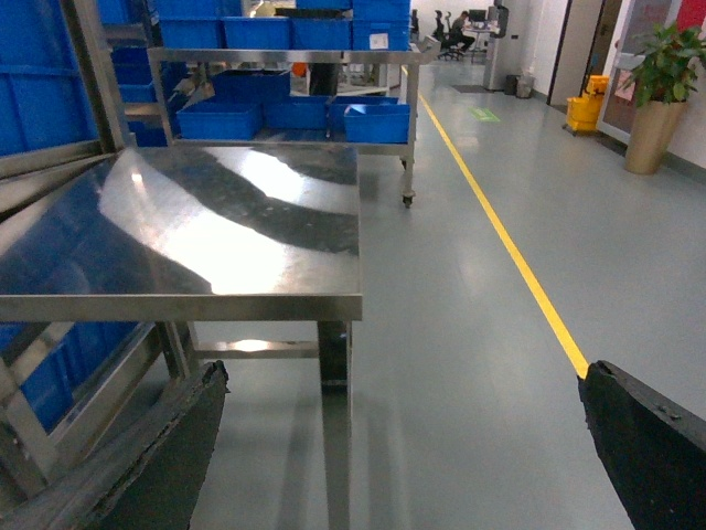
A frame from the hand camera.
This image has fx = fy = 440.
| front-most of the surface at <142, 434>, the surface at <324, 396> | The surface at <142, 434>. |
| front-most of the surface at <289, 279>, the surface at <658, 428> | The surface at <658, 428>. |
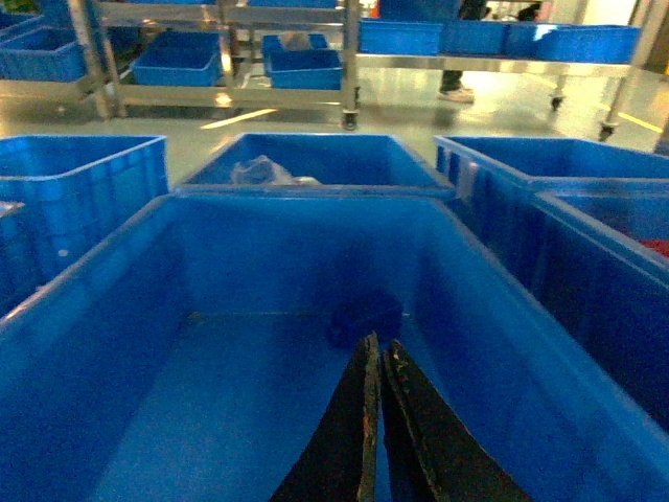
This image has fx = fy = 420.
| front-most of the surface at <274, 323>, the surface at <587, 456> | The surface at <587, 456>. |
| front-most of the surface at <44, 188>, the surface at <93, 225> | The surface at <44, 188>. |
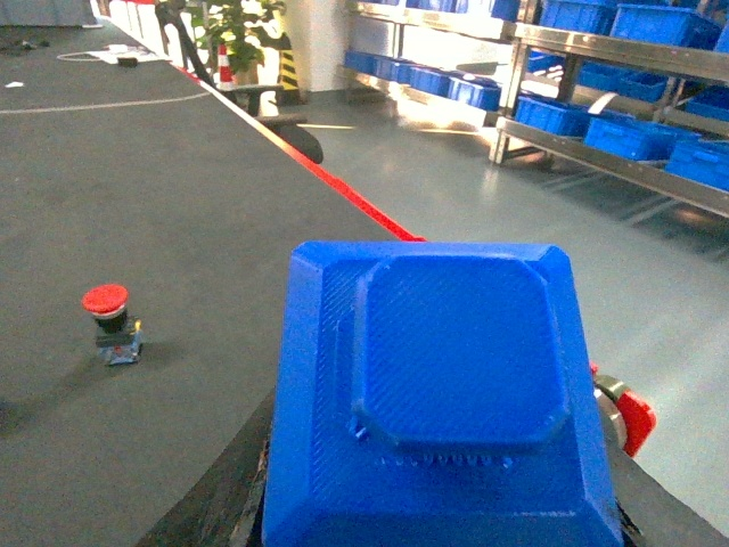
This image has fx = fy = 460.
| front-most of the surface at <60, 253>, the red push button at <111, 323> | The red push button at <111, 323>. |
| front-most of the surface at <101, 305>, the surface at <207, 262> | The surface at <101, 305>. |
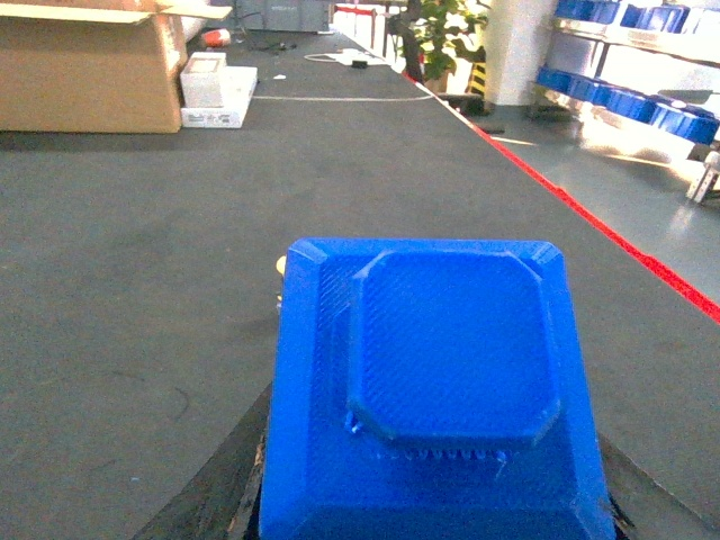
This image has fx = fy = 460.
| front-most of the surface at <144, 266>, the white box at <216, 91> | The surface at <144, 266>. |
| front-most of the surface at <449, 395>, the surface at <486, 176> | The surface at <449, 395>. |
